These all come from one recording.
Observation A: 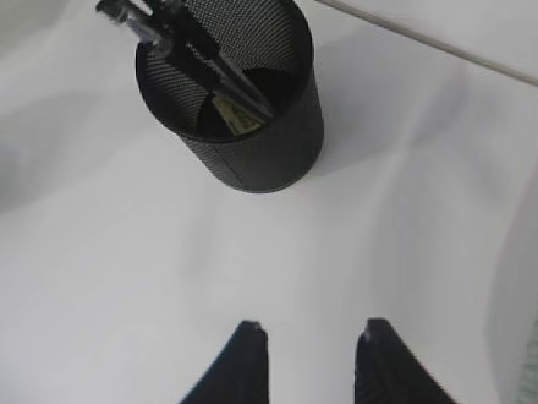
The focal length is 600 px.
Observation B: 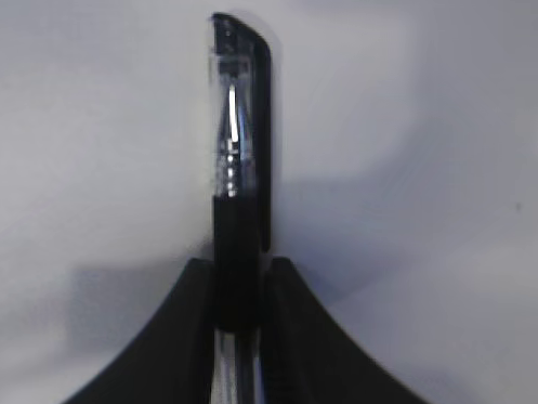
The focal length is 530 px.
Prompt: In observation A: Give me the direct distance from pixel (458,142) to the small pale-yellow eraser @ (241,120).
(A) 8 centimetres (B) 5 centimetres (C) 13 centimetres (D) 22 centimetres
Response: (C)

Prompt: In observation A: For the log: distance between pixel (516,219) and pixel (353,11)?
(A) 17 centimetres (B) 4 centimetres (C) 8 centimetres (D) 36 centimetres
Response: (A)

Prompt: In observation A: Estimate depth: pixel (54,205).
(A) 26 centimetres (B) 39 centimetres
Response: (B)

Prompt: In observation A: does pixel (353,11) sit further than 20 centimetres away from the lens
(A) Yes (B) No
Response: (A)

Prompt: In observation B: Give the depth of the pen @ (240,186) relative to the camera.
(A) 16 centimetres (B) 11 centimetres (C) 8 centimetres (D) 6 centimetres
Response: (B)

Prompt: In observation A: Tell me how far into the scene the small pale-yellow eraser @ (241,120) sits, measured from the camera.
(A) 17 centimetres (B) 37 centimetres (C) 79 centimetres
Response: (B)

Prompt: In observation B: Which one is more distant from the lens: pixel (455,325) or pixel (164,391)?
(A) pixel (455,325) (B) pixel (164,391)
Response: (A)

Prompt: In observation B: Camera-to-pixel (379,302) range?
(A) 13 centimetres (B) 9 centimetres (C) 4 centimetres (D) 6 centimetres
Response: (A)

